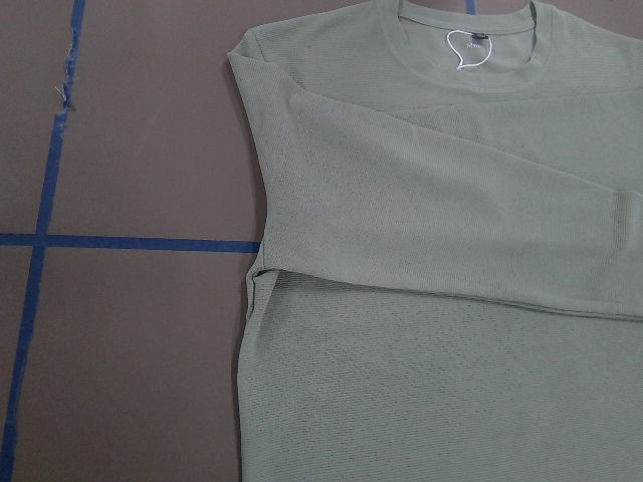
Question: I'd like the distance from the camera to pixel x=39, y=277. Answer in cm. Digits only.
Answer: 36.5

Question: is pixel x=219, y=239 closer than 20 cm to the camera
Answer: no

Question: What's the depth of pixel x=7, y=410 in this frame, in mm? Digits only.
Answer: 337

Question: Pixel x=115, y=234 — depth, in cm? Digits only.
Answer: 38.3

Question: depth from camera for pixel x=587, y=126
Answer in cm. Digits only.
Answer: 49.4

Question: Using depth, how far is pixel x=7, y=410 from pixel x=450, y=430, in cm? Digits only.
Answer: 33.8

